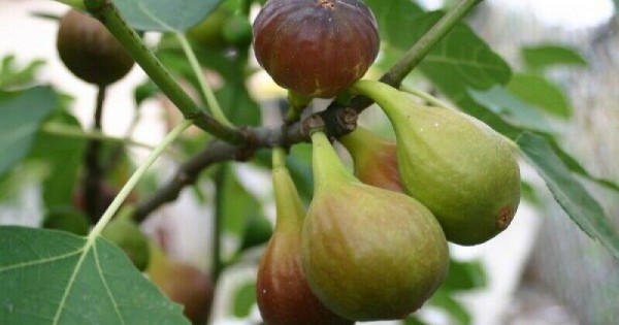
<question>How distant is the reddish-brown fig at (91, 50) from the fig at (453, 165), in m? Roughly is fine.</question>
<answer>It comes to 0.22 m.</answer>
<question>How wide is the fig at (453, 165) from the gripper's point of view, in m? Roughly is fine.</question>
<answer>Looks like 0.04 m.</answer>
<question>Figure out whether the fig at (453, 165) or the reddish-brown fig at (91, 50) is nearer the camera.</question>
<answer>The nearer one is the fig.</answer>
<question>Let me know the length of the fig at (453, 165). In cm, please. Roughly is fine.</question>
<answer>I make the fig at (453, 165) about 7 cm.</answer>
